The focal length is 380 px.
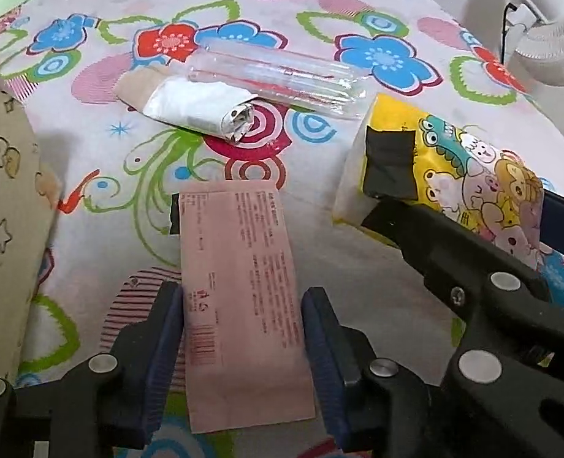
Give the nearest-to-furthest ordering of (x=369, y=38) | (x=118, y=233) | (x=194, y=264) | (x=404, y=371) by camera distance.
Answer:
(x=404, y=371) → (x=194, y=264) → (x=118, y=233) → (x=369, y=38)

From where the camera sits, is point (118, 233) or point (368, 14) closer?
point (118, 233)

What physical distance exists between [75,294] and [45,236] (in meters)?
0.032

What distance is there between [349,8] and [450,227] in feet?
0.959

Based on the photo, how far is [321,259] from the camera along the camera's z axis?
0.159 metres

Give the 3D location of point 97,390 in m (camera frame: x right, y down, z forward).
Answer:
(-0.036, 0.034, 0.065)

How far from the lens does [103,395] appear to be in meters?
0.067

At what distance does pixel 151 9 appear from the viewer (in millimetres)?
294

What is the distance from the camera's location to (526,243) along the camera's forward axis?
0.343 ft

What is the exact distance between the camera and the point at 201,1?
11.95 inches

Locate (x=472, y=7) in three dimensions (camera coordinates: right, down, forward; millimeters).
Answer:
(421, -450, 623)

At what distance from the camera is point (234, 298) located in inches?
4.75

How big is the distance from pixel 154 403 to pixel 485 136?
0.755ft

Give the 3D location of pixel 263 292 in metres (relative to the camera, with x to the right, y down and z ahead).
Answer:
(-0.006, 0.021, 0.123)

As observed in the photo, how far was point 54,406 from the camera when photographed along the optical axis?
5.8cm

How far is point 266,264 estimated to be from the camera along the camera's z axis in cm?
12.8

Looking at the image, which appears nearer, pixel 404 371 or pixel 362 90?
pixel 404 371

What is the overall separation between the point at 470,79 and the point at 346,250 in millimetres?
190

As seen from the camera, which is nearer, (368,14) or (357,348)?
(357,348)

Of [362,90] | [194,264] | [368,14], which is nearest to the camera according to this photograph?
[194,264]

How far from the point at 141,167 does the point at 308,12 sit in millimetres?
216

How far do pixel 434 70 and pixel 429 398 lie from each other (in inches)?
9.92

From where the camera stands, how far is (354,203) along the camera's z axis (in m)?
0.116
